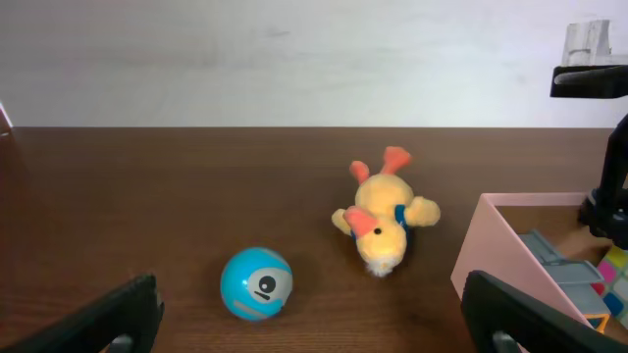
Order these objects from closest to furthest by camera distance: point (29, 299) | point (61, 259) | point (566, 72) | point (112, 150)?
point (566, 72), point (29, 299), point (61, 259), point (112, 150)

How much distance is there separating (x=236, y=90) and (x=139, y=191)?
0.255 m

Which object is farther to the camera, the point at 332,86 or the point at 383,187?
the point at 332,86

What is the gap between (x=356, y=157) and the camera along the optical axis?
0.526 meters

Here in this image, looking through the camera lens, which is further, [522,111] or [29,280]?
[522,111]

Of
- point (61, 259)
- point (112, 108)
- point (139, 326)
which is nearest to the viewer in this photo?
point (139, 326)

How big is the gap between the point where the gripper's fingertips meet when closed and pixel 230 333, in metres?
0.205

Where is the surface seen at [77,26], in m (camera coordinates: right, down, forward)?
(-0.398, -0.252, 0.528)

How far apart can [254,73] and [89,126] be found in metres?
0.345

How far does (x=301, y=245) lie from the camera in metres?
0.351

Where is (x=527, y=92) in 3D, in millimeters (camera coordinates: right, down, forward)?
(408, -162, 604)

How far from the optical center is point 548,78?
23.31 inches

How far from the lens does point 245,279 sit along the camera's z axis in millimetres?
244

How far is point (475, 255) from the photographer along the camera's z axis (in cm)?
27.0

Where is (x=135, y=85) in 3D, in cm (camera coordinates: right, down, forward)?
(-32.7, -16.8, 57.8)

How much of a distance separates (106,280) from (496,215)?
1.161ft

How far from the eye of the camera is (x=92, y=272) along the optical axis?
0.315 meters

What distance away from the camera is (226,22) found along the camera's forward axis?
53.0 cm

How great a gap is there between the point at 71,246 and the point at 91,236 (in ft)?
0.068

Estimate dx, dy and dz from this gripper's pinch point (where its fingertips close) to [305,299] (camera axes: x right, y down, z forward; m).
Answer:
(-0.007, 0.079, 0.198)

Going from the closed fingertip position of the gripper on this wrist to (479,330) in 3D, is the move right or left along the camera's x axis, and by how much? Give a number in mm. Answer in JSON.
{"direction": "right", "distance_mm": 46}

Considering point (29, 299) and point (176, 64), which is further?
point (176, 64)

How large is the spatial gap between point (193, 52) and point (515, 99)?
0.606m

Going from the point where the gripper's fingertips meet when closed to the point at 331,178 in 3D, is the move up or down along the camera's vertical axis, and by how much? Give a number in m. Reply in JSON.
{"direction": "up", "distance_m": 0.031}

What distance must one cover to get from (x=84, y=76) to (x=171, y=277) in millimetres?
467

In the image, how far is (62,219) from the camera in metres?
0.382

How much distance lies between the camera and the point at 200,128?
24.16 inches
